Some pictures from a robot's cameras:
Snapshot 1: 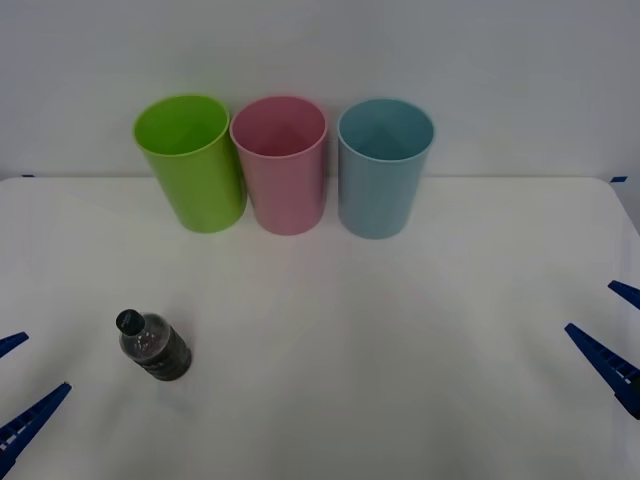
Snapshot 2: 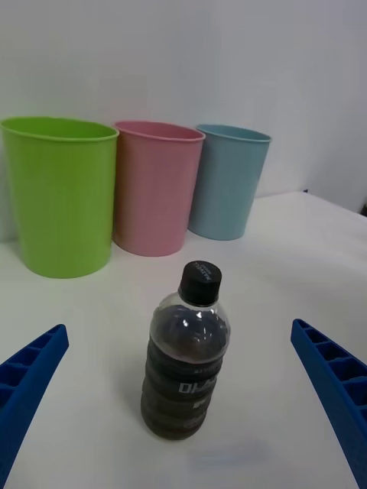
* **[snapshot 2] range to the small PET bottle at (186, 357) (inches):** 9
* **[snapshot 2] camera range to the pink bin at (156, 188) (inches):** 20
